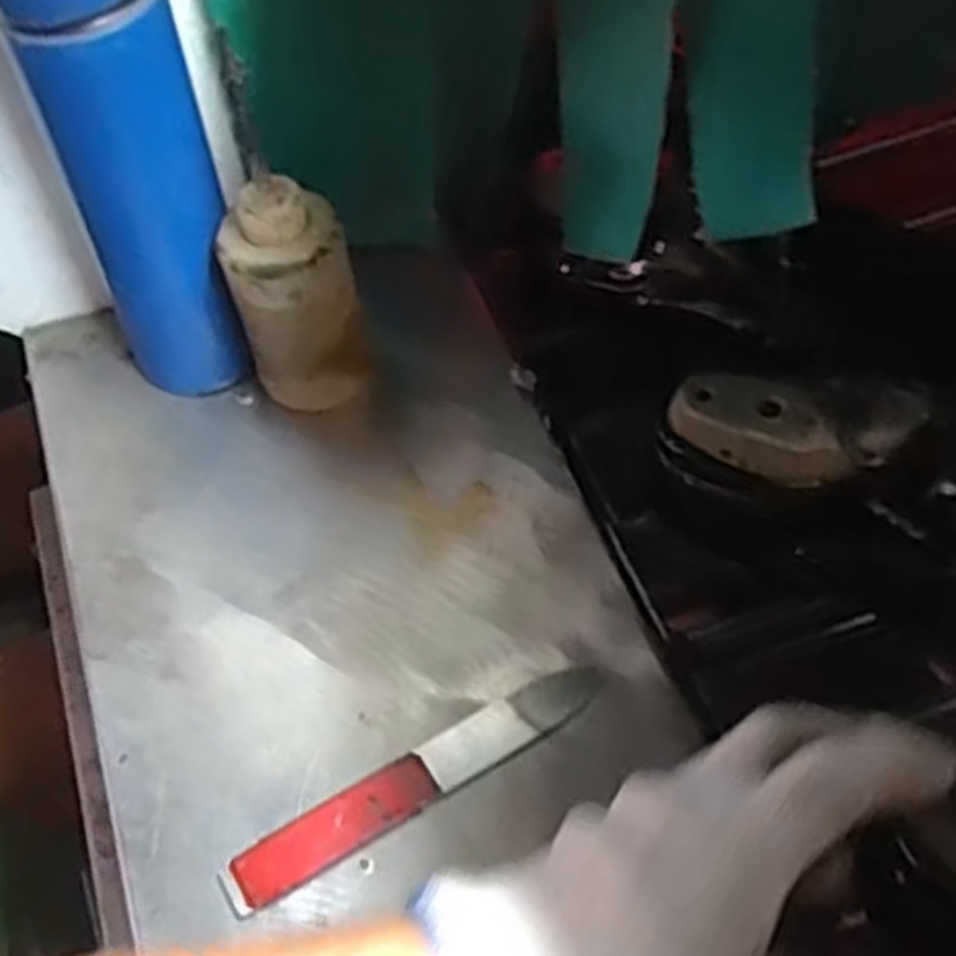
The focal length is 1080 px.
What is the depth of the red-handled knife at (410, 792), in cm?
42.3
